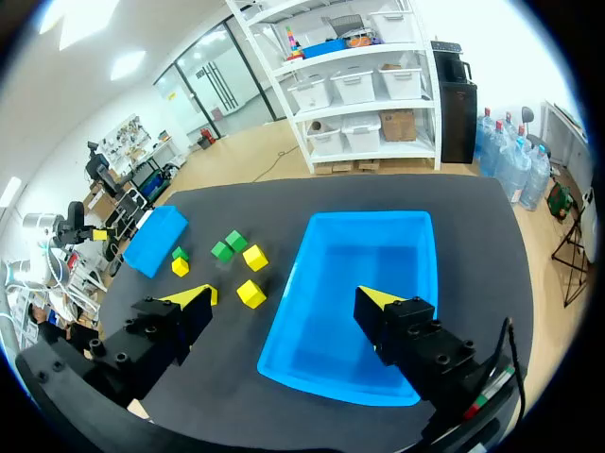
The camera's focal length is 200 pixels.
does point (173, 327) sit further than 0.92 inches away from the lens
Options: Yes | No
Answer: Yes
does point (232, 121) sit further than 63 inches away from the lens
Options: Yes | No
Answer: Yes
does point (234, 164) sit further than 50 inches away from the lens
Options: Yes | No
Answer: Yes
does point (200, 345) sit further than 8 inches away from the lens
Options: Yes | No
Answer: Yes
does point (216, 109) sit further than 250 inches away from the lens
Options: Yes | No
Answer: No
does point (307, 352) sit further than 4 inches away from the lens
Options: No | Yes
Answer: Yes
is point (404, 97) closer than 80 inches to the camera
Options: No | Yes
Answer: Yes
